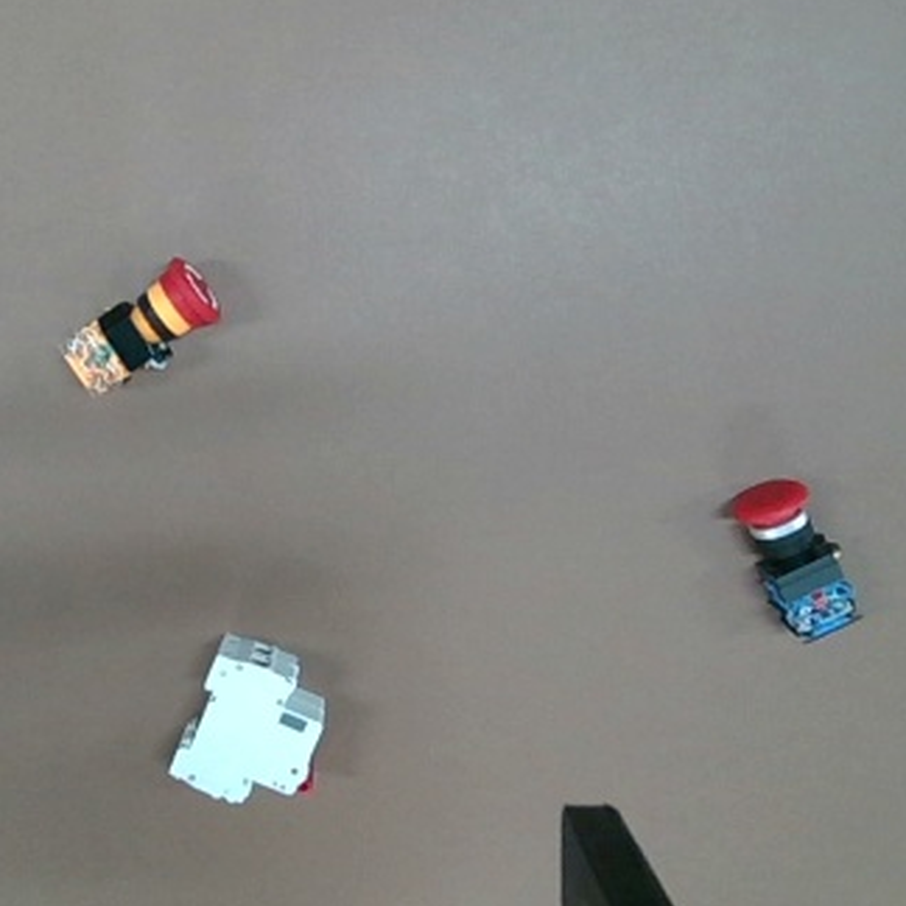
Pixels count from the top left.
Is the white breaker too wide to fit between gripper fingers opened all the way to 0.026m?
[a] No
[b] Yes
[b] Yes
Should the white breaker go left or right if it is to be horizontally centred in this photo?
[a] left
[b] right
[b] right
